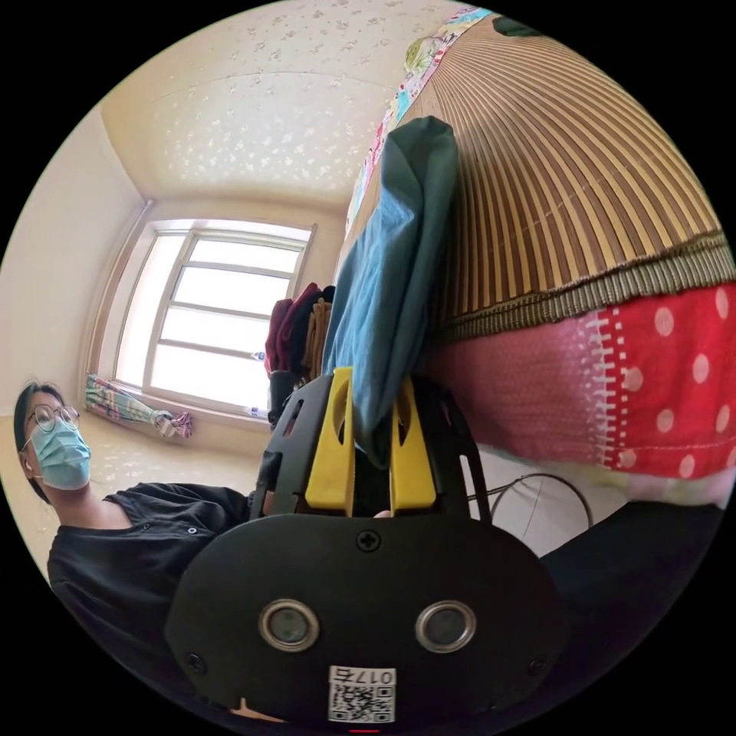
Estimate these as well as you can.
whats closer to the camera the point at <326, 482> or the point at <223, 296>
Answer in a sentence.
The point at <326, 482> is the nearer one.

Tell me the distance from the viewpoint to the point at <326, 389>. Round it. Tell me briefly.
0.1 meters, roughly.

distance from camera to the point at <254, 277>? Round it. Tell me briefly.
Roughly 1.7 meters.

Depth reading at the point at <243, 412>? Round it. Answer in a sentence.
That's 1.6 meters.

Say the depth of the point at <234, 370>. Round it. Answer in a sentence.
The camera is 1.7 meters from the point at <234, 370>.

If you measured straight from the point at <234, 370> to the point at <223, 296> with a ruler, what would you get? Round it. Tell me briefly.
0.7 meters or so.

